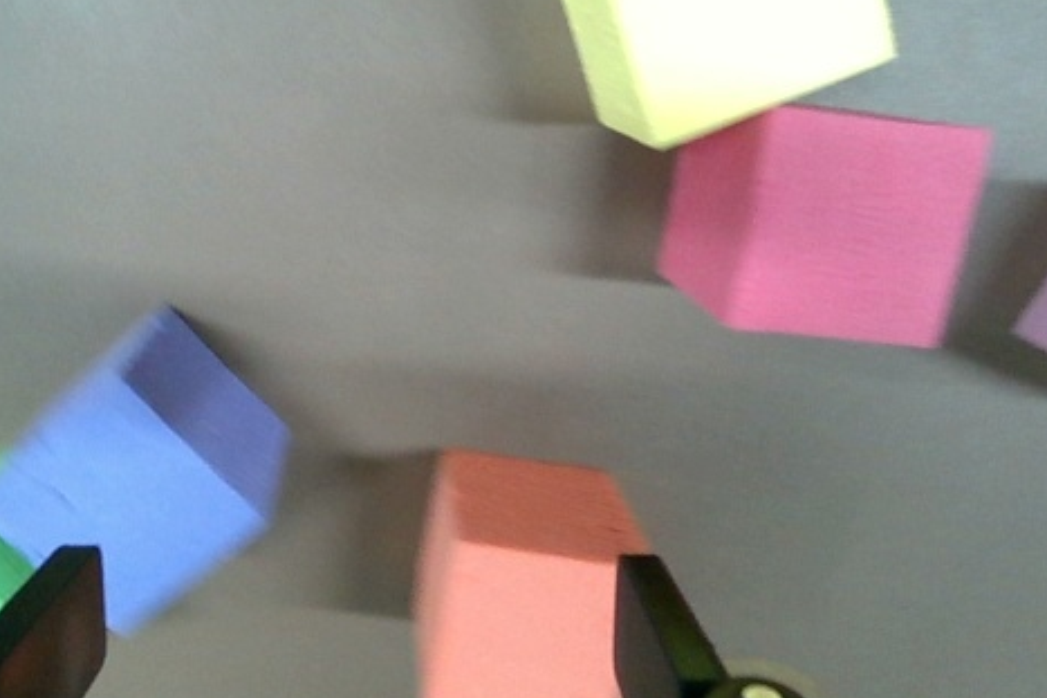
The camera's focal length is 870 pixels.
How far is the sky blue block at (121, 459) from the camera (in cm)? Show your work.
Physical span: about 6.5 cm
Endpoints: (60, 396), (221, 562)
Apparent span = sqrt((221 - 60)^2 + (562 - 396)^2) = 231 px
Depth = focal length * physical span / apparent span = 870 * 6.5 / 231 = 24.5 cm
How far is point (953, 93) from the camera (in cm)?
27.8
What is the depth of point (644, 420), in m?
0.31
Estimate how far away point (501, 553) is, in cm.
25.1
